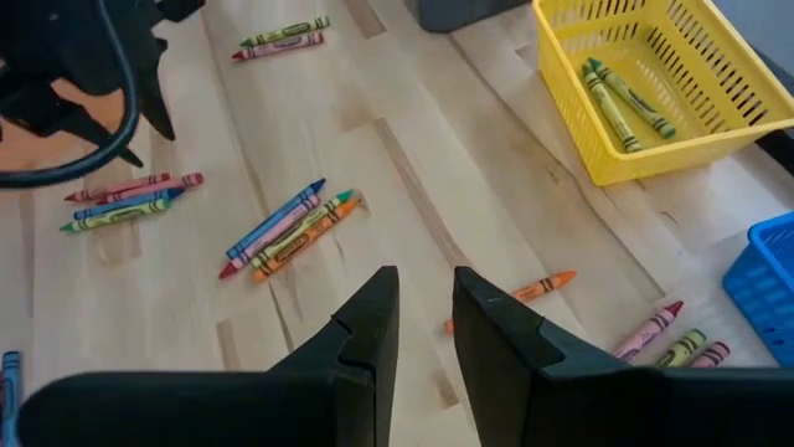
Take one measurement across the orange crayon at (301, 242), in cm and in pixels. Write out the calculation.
Real size ≈ 9.6 cm
Opposite edges: (254, 280), (360, 196)
Size in pixels = √((360 - 254)² + (280 - 196)²) = 135 px
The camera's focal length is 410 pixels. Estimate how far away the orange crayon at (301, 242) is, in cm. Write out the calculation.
Distance from the camera = focal length · real size / size in pixels = 410 · 9.6 / 135 = 29.2 cm
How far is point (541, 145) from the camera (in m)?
0.31
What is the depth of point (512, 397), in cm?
6.9
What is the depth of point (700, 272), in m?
0.25
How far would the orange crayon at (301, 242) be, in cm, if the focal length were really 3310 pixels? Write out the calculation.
Distance from the camera = focal length · real size / size in pixels = 3310 · 9.6 / 135 = 235.4 cm
